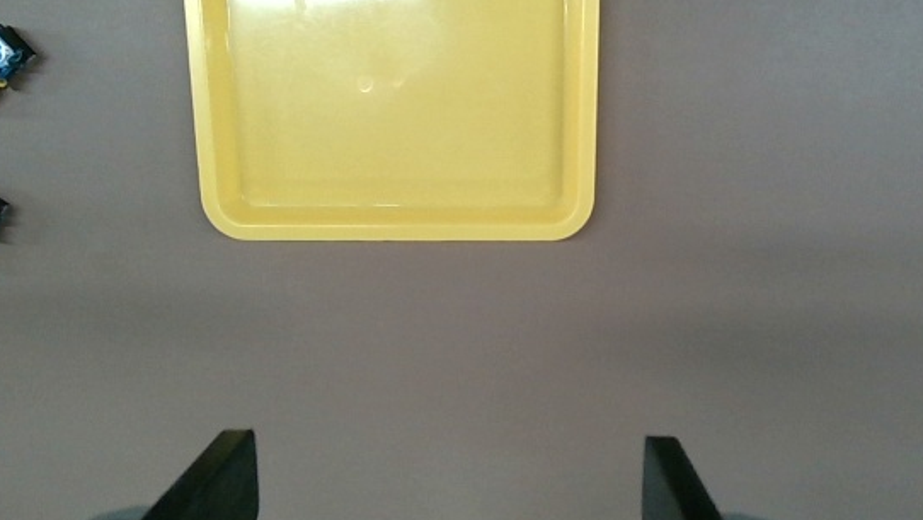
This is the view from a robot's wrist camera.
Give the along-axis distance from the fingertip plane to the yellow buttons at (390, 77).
42.2 cm
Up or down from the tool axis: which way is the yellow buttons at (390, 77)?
up
